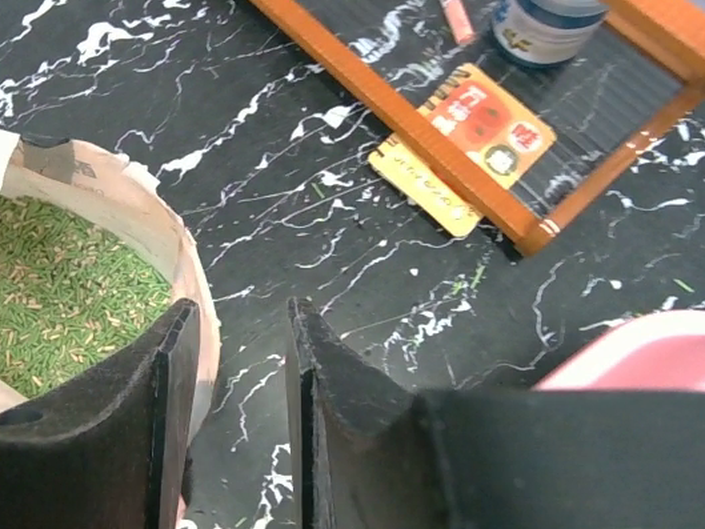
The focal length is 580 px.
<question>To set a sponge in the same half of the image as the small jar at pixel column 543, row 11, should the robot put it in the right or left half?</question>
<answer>right</answer>
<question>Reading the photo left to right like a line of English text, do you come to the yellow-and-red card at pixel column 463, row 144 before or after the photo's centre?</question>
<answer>after</answer>
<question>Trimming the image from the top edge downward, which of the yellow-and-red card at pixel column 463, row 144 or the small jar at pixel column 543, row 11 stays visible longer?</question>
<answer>the yellow-and-red card</answer>
